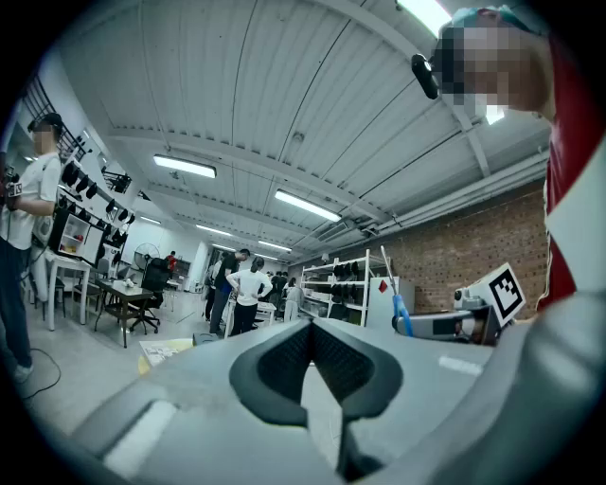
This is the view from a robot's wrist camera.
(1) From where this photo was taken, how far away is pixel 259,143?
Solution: Roughly 5.3 feet.
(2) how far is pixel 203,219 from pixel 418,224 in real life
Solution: Somewhere around 19.5 feet.
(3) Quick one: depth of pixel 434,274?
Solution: Around 5.5 feet.
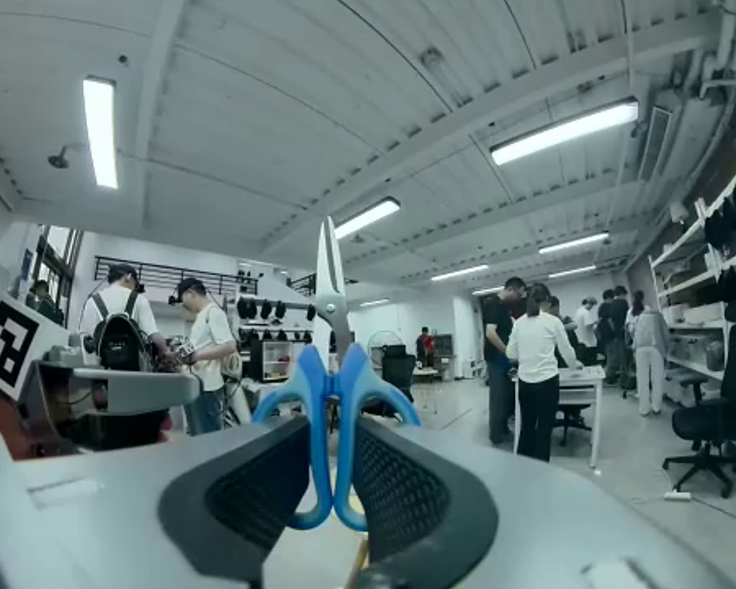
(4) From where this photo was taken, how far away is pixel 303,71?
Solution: Roughly 4.0 feet.
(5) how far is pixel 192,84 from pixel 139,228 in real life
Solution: Somewhere around 8.1 feet.
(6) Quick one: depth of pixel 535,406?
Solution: Around 5.3 feet.
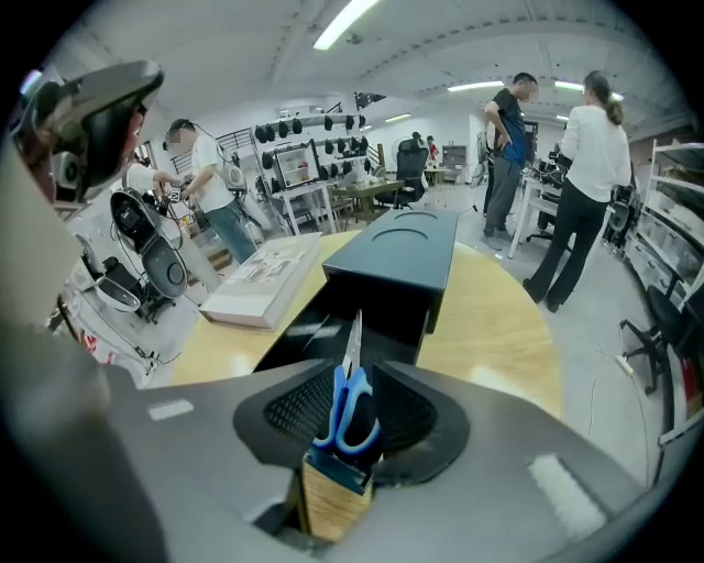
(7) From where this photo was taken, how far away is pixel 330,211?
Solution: Roughly 6.5 feet.
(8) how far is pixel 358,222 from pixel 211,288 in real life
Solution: Somewhere around 6.7 feet.
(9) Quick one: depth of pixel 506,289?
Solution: Around 0.7 feet.
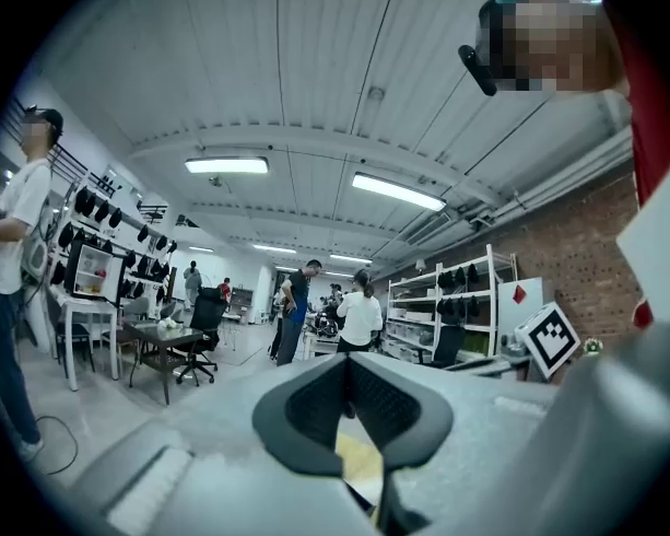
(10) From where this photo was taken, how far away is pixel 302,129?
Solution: Roughly 4.5 feet.
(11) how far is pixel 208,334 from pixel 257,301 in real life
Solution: Somewhere around 10.4 feet.
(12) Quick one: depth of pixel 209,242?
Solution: Around 13.9 feet.
